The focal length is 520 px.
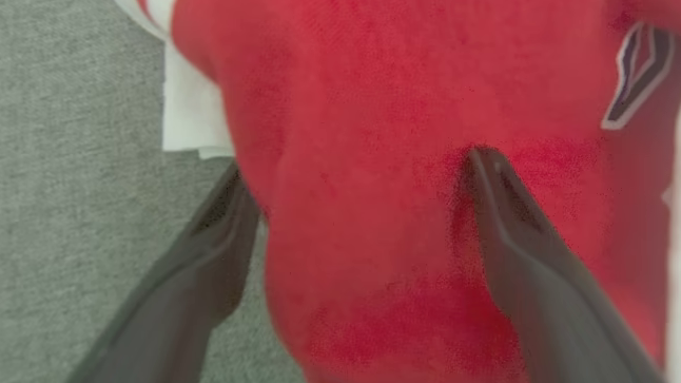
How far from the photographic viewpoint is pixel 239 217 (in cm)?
9.2

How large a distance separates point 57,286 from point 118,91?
5.0 cm

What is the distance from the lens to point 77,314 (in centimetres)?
11.6

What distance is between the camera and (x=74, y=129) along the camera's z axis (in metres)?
0.128

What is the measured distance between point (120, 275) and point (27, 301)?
2.1cm

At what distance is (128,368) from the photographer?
2.63 inches

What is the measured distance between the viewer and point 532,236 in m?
0.082

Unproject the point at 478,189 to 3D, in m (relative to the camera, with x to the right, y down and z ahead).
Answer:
(0.026, 0.000, 0.095)

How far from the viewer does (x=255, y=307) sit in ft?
0.387

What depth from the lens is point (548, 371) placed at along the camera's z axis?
0.070 metres

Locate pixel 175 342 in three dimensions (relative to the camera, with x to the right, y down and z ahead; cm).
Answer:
(-2.3, 2.1, 7.3)

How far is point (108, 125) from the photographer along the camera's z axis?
0.129 m

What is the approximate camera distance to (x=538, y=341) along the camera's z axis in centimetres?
7.4

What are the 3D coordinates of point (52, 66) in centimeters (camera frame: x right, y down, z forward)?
(-7.5, -3.3, 13.3)
